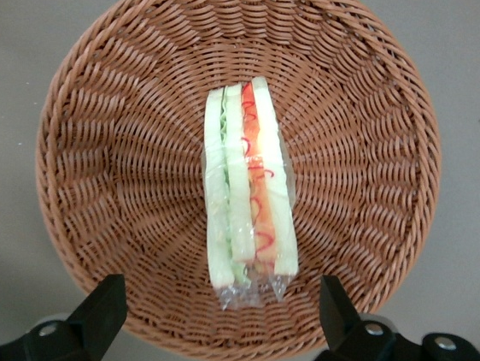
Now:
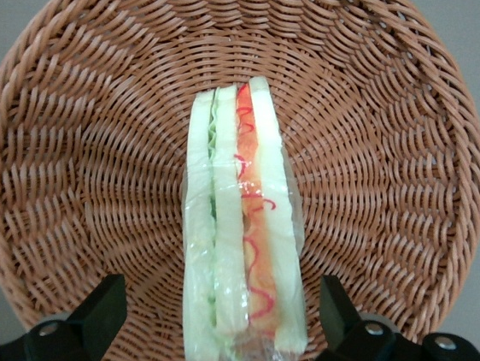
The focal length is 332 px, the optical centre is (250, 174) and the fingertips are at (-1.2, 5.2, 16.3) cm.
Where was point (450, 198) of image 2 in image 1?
[414, 171]
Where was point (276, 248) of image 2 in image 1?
[275, 203]
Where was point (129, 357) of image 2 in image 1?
[157, 307]
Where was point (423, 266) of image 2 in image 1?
[394, 228]
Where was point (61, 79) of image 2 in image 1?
[101, 81]
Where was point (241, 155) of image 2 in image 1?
[246, 137]
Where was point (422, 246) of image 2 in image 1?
[394, 212]
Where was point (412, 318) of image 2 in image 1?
[385, 269]
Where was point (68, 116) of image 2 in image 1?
[105, 111]
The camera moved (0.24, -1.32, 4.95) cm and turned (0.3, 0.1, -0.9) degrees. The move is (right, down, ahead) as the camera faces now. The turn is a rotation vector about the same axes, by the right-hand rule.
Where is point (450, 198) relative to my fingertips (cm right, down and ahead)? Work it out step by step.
Match in image 1: (414, 171)
Lens distortion: small
Corrected for the turn = (414, 171) rotated by (-0.3, -0.1, 0.9) degrees = (413, 175)
Shift in x = 413 - 450 = -37 px
Pixels from centre = 413 - 250 = 163 px
Depth = (focal length * move right - pixels from centre * move ahead) / shift = (332 * 0.24 - 163 * 4.95) / (-37) = (79.68 - 806.85) / (-37) = -727.17 / (-37) = 19.7 cm
Right of the camera = (x - centre x) * depth / focal length = (450 - 250) * 19.7 / 332 = 11.9 cm
Down from the camera = (y - centre y) * depth / focal length = (198 - 174) * 19.7 / 332 = 1.4 cm
From the fingertips = (right, down, depth) - fingertips = (11.9, 1.4, 19.7) - (-1.2, 5.2, 16.3) = (13.1, -3.8, 3.4) cm
Is that point where the fingertips would close? no
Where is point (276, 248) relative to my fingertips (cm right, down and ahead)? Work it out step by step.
Match in image 1: (275, 203)
Lens distortion: small
Corrected for the turn = (275, 203) rotated by (-0.3, -0.1, 0.9) degrees = (274, 205)
Shift in y = 205 - 248 = -43 px
Pixels from centre = 205 - 174 = 31 px
Depth = (focal length * move down - pixels from centre * move ahead) / shift = (332 * (-1.32) - 31 * 4.95) / (-43) = (-438.24 - 153.45) / (-43) = -591.69 / (-43) = 13.8 cm
Right of the camera = (x - centre x) * depth / focal length = (276 - 250) * 13.8 / 332 = 1.1 cm
Down from the camera = (y - centre y) * depth / focal length = (248 - 174) * 13.8 / 332 = 3.1 cm
From the fingertips = (right, down, depth) - fingertips = (1.1, 3.1, 13.8) - (-1.2, 5.2, 16.3) = (2.3, -2.1, -2.5) cm
Is that point where the fingertips would close? no
